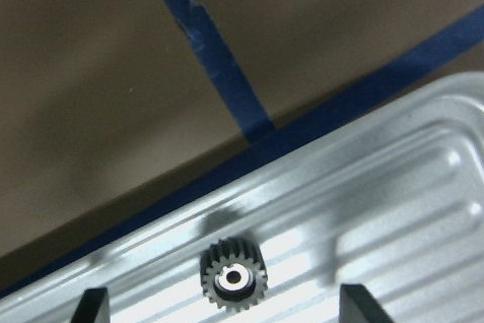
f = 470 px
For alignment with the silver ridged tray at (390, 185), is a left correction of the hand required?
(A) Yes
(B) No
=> B
